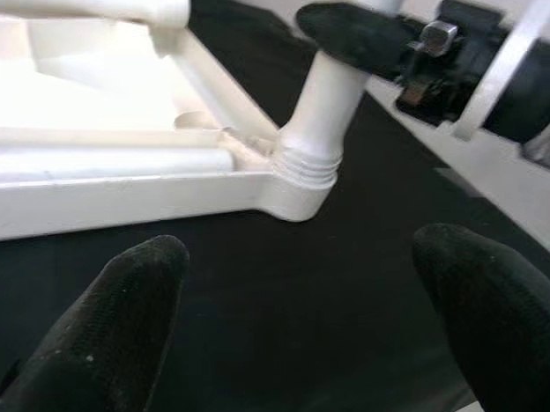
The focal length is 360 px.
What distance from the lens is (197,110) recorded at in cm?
28.6

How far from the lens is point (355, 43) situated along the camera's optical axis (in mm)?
184

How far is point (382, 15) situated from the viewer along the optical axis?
0.592 feet

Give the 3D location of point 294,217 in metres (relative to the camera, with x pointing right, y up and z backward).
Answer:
(0.014, -0.009, -0.260)

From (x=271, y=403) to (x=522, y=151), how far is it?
182 mm

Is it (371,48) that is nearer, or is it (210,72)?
(371,48)

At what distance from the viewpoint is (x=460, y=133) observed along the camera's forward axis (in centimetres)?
18.7

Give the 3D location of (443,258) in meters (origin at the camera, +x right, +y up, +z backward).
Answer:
(0.039, -0.012, -0.084)

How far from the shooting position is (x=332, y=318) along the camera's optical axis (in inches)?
8.50

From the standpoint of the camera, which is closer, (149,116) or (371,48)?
(371,48)

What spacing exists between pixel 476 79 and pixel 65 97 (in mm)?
250

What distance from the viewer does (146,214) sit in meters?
0.216

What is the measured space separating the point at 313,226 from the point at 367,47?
0.440ft

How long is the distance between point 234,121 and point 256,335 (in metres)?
0.215

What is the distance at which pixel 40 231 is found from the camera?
18.9cm

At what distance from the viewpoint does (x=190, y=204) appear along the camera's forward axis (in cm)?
22.8

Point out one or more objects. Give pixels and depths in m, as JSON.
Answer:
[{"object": "corner socket", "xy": [301, 176], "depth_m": 0.242}]

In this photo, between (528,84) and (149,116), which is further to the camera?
(149,116)
